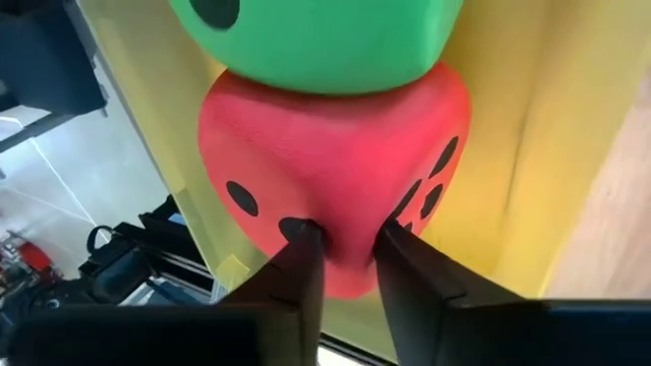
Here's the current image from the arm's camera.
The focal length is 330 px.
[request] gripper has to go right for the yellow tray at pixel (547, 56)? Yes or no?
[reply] Yes
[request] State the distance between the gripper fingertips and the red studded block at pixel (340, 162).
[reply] 3.2 cm
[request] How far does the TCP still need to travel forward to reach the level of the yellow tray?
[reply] 3.1 cm
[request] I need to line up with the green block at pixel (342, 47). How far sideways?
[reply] Left 0.6 cm
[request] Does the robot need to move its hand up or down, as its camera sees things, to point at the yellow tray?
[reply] Up
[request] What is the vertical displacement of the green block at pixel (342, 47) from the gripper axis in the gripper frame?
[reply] Up 5.8 cm
